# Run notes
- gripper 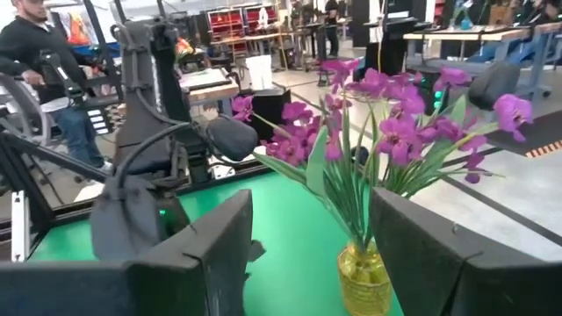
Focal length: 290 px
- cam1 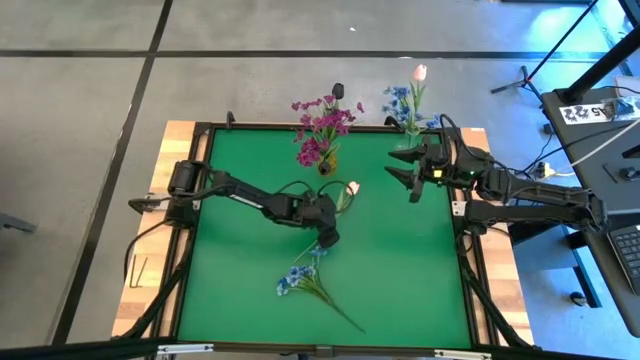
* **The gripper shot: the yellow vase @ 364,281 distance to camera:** 0.3 m
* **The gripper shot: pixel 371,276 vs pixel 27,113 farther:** pixel 27,113
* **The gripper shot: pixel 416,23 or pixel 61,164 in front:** pixel 61,164
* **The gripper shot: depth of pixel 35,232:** 0.6 m
